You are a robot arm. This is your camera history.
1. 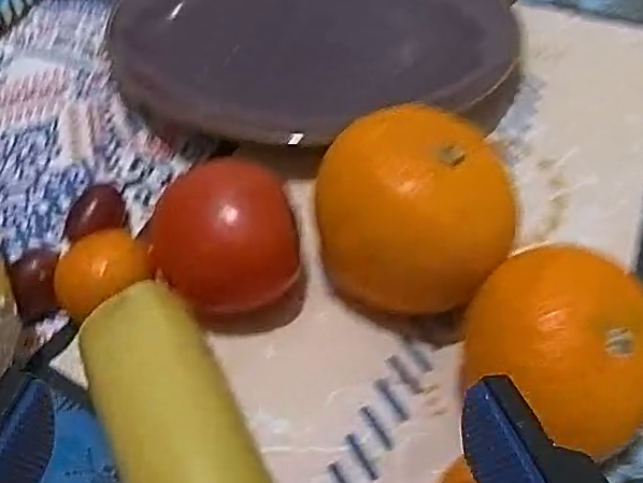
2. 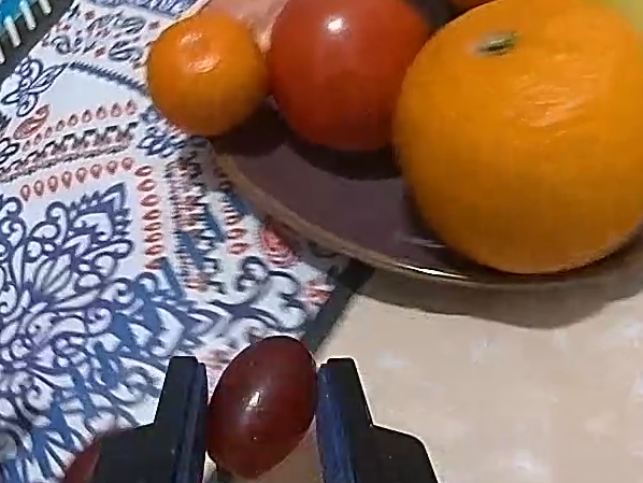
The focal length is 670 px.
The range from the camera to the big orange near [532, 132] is twelve centimetres.
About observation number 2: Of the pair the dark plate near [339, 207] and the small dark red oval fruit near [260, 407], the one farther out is the dark plate.
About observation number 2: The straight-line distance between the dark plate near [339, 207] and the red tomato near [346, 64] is four centimetres.
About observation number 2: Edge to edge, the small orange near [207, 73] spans three centimetres.
